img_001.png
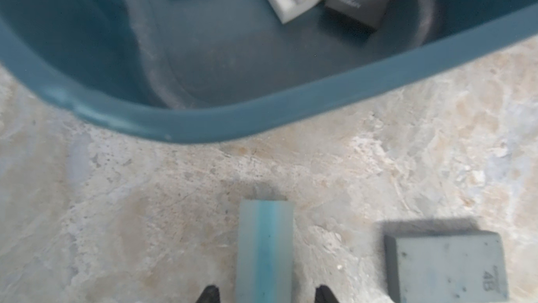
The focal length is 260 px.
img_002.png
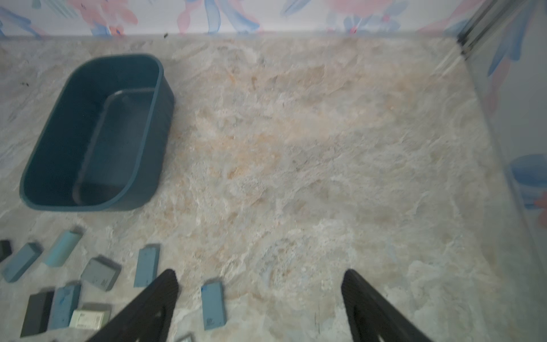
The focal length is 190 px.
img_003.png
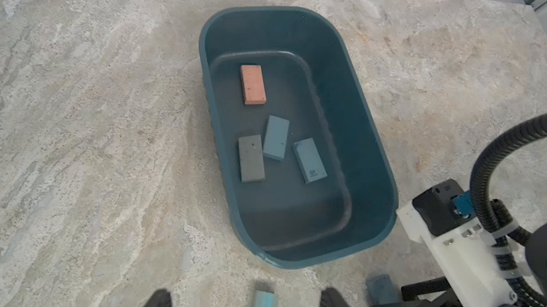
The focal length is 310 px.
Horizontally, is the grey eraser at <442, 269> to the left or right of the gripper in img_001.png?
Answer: right
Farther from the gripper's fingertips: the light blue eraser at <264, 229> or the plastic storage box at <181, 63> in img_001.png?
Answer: plastic storage box
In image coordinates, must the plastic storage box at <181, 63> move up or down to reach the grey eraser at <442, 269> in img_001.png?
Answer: down
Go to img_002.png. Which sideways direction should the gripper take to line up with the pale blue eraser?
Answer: left
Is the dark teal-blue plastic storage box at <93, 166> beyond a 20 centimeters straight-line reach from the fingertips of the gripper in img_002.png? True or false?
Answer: true
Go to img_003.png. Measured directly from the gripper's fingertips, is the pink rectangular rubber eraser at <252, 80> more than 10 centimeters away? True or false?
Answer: true
